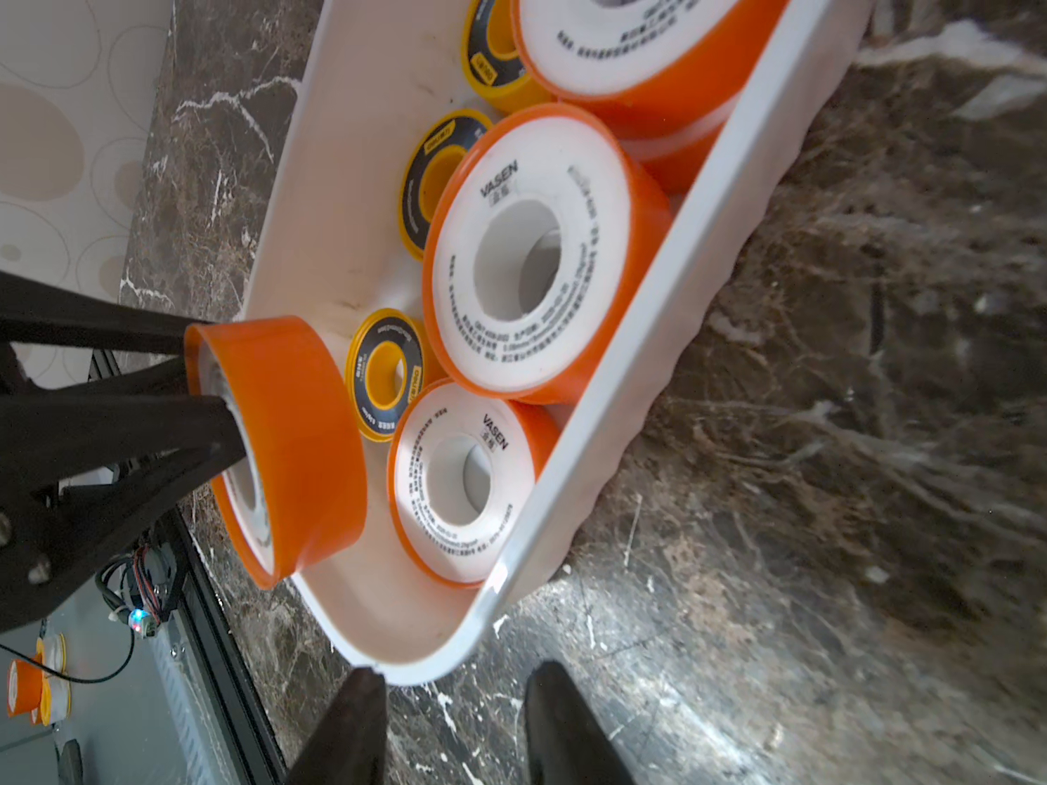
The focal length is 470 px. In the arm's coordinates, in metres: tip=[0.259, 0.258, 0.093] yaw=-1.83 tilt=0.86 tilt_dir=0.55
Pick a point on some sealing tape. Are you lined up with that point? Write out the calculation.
Sealing tape: at (290, 496)
Going straight down, the gripper lands at: (619, 598)
Error right in the image ≈ -0.038 m
Error up in the image ≈ 0.034 m
Image right, in the arm's axes = (cos(yaw), sin(yaw)) = (cos(-1.83), sin(-1.83)) = (-0.256, -0.967)
Image up, in the arm's axes = (-sin(yaw), cos(yaw)) = (0.967, -0.256)
Move = error right · image right + error up · image up = -0.038 · (-0.256, -0.967) + 0.034 · (0.967, -0.256) = (0.043, 0.028) m
New position = tip + move = (0.259, 0.258) + (0.043, 0.028) = (0.302, 0.286) m
Distance to move = √(0.043² + 0.028²) = 0.051 m
Lined up (within 0.02 m)? 0.051 ≥ 0.02, so no
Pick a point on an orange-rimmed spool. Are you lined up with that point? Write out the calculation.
Orange-rimmed spool: at (548, 195)
Going straight down, the gripper lands at: (619, 598)
Error right in the image ≈ 0.007 m (measured parallel to the ground, though from here the point appears left of the landing spot)
Error up in the image ≈ 0.106 m
Image right, in the arm's axes = (cos(yaw), sin(yaw)) = (cos(-1.83), sin(-1.83)) = (-0.256, -0.967)
Image up, in the arm's axes = (-sin(yaw), cos(yaw)) = (0.967, -0.256)
Move = error right · image right + error up · image up = 0.007 · (-0.256, -0.967) + 0.106 · (0.967, -0.256) = (0.101, -0.034) m
New position = tip + move = (0.259, 0.258) + (0.101, -0.034) = (0.360, 0.224) m
Distance to move = √(0.101² + (-0.034)²) = 0.107 m
Lined up (within 0.02 m)? 0.107 ≥ 0.02, so no
